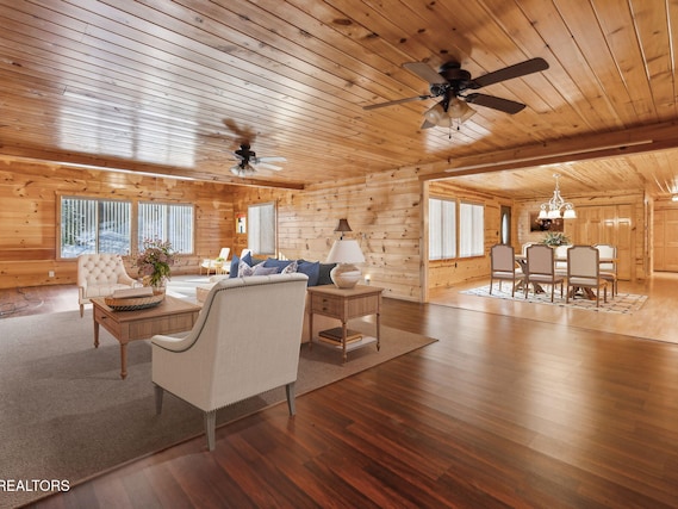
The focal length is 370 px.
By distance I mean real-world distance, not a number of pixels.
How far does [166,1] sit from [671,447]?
147 inches

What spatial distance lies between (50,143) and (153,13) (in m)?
4.16

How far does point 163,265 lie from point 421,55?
10.1ft

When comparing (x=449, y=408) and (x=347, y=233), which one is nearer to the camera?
(x=449, y=408)

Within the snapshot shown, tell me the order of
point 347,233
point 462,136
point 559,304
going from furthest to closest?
point 347,233, point 559,304, point 462,136

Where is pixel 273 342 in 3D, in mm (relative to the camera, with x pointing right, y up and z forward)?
(-398, -535, 2241)

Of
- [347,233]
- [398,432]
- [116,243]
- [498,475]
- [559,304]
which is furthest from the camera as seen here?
[116,243]

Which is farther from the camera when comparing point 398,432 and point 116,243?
point 116,243

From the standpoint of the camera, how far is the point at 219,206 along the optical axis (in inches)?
451

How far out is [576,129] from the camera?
14.4 ft

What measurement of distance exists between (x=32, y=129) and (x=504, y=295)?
787 centimetres

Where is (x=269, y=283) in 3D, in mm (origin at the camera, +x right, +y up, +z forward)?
(-388, -160, 2071)

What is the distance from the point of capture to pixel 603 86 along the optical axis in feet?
10.4

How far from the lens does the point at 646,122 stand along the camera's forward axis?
13.5 feet

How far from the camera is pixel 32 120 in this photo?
13.6 ft

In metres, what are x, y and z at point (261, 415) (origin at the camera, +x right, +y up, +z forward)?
(-0.51, -1.07, 2.45)

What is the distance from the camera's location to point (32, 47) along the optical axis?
253 centimetres

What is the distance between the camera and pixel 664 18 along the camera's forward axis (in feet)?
7.16

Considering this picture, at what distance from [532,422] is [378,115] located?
10.3 feet

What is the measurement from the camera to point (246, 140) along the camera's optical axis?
16.5 ft

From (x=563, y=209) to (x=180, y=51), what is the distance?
8749 mm

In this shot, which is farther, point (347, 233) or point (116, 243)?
point (116, 243)

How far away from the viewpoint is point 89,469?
186 centimetres
